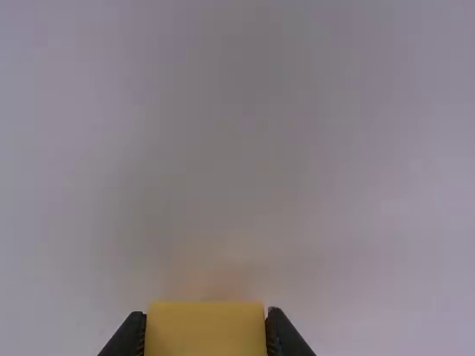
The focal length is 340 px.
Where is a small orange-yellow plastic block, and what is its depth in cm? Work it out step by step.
Location: (204, 347)
Edges: (144, 354), (266, 354)
Size in pixels = 266 − 144 = 122 px
Real size ≈ 3.0 cm
Distance from the camera = focal length × real size / size in pixels = 340 × 3.0 / 122 = 8.4 cm
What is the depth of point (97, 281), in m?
0.119
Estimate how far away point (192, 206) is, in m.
0.109
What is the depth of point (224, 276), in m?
0.120
